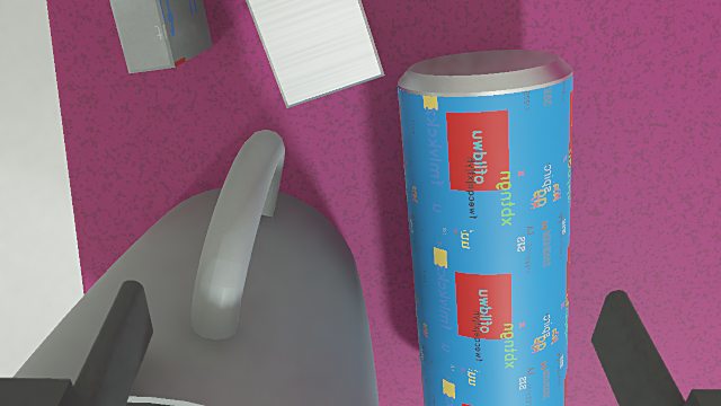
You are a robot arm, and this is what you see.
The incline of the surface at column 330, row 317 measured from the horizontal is 89°.
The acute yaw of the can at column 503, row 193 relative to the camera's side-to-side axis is 84°.
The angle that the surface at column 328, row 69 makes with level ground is 0°.
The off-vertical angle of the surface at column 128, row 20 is 90°.
